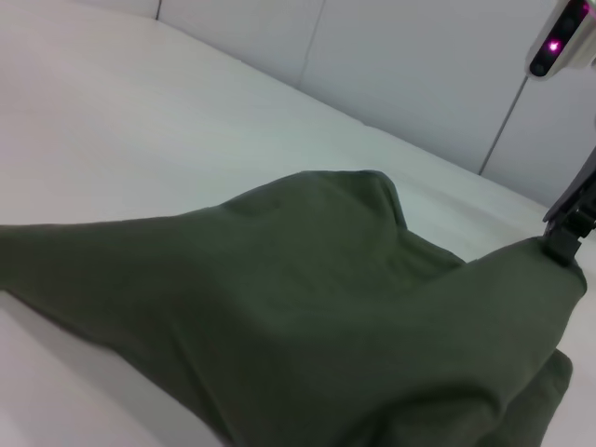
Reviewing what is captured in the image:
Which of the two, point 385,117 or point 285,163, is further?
point 385,117

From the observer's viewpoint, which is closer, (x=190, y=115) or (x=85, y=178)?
(x=85, y=178)

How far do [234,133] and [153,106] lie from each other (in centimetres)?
9.5

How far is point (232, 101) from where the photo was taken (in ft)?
2.62

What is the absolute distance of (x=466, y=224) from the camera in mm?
618

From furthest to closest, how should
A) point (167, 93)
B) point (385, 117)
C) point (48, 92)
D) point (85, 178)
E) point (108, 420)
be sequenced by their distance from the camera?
point (385, 117), point (167, 93), point (48, 92), point (85, 178), point (108, 420)

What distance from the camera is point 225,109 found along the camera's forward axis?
0.74 metres

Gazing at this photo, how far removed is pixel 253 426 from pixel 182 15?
1.13 meters

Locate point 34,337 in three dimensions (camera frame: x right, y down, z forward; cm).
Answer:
(-11.0, 4.7, 24.6)

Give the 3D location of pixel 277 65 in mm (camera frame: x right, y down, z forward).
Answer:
(-27, -316, 1110)

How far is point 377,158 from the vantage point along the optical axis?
0.77 m

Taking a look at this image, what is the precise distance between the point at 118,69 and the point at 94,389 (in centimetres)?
60.2

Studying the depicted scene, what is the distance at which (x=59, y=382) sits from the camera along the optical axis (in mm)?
227

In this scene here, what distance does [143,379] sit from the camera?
24.6 centimetres

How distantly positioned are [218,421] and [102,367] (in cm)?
5.4

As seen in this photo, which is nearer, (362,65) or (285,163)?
(285,163)

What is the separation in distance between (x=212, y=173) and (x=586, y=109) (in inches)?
23.47

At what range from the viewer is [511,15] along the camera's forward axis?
0.86 m

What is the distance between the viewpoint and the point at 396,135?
0.99 m

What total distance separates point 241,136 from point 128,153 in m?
0.19

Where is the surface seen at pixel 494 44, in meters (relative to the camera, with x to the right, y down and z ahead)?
(0.311, -0.281, 0.877)

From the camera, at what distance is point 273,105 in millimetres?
865

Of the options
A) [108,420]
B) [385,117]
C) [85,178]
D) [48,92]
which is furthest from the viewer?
[385,117]
